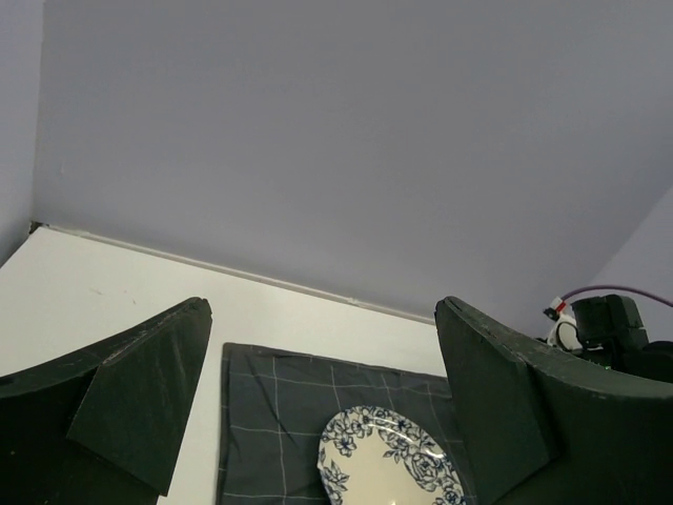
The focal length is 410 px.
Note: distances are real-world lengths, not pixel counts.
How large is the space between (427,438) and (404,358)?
0.635ft

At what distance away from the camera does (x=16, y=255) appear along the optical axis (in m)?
0.610

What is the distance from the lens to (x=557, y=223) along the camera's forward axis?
0.888 m

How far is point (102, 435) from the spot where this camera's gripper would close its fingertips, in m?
0.081

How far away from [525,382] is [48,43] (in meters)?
0.745

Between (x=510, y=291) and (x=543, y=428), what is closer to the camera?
(x=543, y=428)

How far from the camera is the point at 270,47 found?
24.47 inches

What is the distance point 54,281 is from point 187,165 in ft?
0.885

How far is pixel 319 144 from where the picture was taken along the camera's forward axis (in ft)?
2.346

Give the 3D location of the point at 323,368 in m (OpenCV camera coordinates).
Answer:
(-0.026, 0.179, 0.670)

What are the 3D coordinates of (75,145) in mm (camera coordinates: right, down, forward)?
(-424, -181, 654)

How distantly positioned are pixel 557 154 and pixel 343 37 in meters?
0.472

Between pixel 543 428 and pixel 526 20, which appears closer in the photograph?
pixel 543 428

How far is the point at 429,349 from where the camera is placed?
2.830 ft

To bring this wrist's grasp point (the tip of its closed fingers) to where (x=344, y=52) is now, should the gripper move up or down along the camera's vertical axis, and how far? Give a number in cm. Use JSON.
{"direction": "up", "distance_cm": 33.9}

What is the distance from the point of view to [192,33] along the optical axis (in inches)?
23.49

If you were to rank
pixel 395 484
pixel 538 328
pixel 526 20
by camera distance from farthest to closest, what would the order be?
1. pixel 538 328
2. pixel 526 20
3. pixel 395 484

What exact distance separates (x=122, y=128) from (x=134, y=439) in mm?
679

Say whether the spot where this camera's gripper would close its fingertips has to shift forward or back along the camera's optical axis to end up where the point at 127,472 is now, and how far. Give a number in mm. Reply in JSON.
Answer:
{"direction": "back", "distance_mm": 57}

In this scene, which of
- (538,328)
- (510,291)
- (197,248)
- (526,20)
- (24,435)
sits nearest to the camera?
(24,435)

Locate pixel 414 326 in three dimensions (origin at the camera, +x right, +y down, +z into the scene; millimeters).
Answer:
(168, 152, 917)

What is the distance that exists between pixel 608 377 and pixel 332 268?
78.8 cm

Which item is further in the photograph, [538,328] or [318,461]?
[538,328]

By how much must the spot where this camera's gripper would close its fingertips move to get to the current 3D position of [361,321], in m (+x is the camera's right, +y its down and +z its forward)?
(0.050, 0.113, 0.695)

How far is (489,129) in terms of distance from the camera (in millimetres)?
747

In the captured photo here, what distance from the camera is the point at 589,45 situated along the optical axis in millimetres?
691

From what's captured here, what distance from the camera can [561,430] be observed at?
69 millimetres
